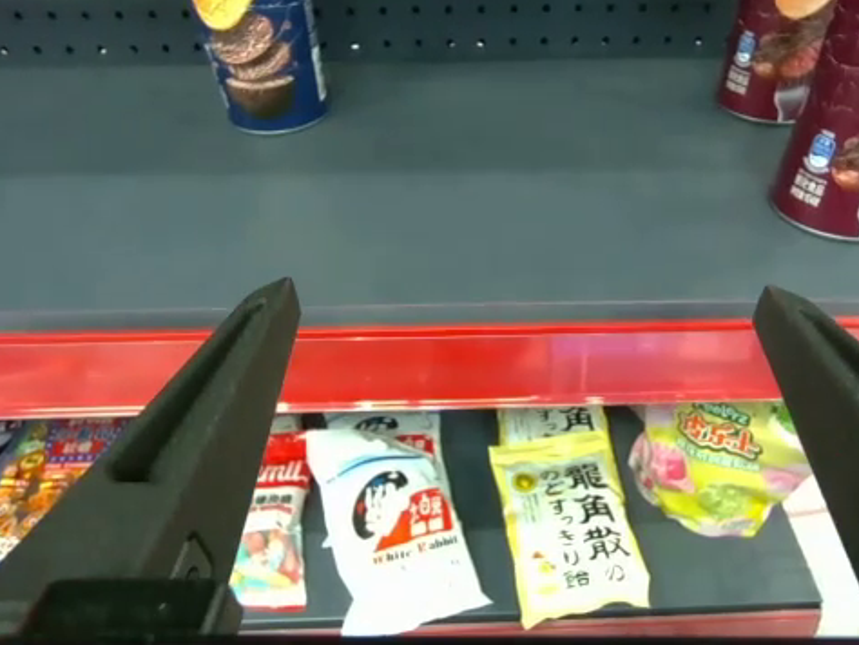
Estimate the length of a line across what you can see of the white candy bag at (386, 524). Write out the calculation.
Real span: about 12.2 cm
Edges: (329, 536), (453, 511)
Apparent span = sqrt((453 - 329)^2 + (536 - 511)^2) = 126 px
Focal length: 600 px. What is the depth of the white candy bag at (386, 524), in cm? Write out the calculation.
Distance from the camera = focal length * real span / apparent span = 600 * 12.2 / 126 = 58.1 cm
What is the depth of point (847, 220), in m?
0.291
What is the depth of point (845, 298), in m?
0.265
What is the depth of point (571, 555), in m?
0.575
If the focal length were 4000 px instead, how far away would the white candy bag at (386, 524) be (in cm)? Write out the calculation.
Distance from the camera = focal length * real span / apparent span = 4000 * 12.2 / 126 = 387.3 cm
